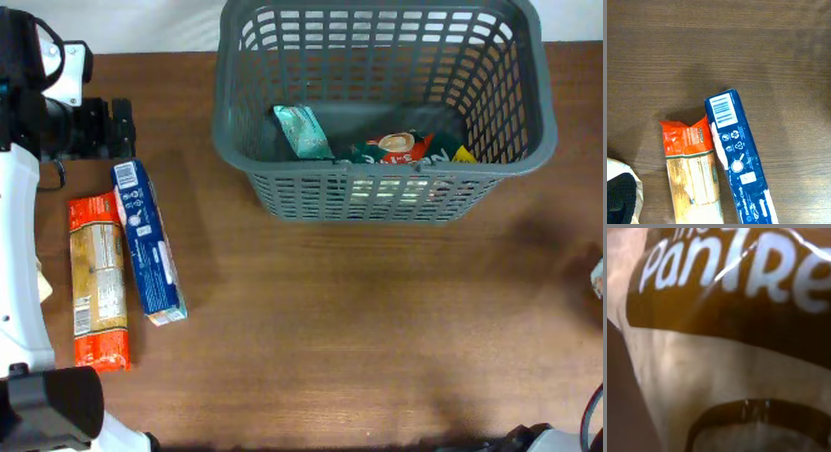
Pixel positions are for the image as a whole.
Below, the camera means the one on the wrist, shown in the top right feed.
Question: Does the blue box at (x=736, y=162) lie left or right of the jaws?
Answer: left

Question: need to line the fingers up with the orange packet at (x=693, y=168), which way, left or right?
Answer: left

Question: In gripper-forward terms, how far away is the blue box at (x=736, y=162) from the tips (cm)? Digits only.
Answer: 16

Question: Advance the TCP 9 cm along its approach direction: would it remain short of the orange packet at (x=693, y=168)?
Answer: yes

